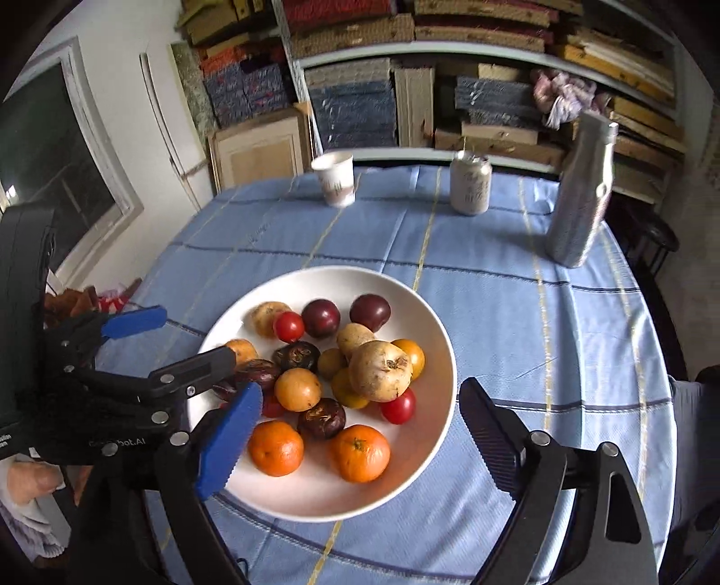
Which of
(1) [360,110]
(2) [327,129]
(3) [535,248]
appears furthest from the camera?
(2) [327,129]

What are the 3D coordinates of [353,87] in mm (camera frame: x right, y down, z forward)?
(-40, -977, 951)

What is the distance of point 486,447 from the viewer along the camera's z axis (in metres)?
0.08

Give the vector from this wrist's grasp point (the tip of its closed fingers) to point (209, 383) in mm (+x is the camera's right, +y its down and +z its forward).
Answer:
(-78, 2, -8)

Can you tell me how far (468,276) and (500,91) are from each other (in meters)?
1.06

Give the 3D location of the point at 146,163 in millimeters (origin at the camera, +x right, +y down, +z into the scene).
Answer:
(-1070, -713, 925)

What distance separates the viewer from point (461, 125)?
0.98 metres

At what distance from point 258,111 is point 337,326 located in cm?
146.9

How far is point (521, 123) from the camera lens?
0.84 meters

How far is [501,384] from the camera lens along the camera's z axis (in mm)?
231

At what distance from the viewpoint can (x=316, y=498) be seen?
17.9 cm

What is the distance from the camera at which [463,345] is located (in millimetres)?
264

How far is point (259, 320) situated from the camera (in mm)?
271

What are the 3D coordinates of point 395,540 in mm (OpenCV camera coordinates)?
(26, 185, 161)

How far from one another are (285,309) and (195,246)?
0.35 m

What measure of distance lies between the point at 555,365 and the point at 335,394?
21.9 centimetres

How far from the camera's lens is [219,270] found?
41.3cm

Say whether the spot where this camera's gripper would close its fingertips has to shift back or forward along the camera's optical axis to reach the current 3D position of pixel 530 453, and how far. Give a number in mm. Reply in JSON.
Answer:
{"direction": "back", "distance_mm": 67}

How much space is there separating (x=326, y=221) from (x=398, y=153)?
94.3 centimetres

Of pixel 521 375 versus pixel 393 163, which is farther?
pixel 393 163

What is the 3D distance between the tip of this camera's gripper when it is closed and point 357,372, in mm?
62

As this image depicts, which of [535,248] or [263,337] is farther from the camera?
[535,248]

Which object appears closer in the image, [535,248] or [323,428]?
[323,428]

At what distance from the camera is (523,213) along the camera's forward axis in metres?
0.39

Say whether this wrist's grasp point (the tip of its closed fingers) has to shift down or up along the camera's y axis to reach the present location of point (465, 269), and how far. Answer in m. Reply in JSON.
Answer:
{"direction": "up", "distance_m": 0.083}

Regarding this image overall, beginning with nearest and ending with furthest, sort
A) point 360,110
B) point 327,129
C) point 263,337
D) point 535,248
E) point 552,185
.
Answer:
1. point 263,337
2. point 535,248
3. point 552,185
4. point 360,110
5. point 327,129

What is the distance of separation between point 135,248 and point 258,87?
1.02 m
